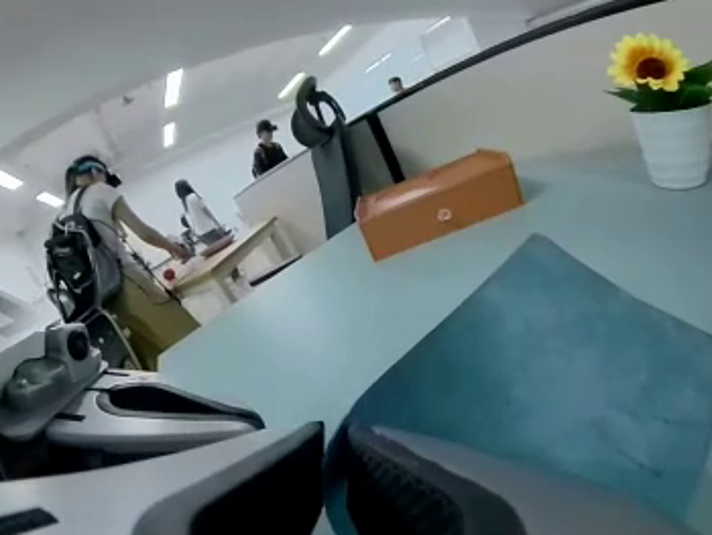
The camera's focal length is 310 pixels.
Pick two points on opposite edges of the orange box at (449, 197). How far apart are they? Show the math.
True span ≈ 23.5 cm
Opposite edges: (363, 232), (513, 172)
Span in the image = √((513 − 363)² + (232 − 172)²) = 162 px
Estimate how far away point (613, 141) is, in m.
0.427
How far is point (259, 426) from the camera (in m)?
0.144
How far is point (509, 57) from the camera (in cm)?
48.9
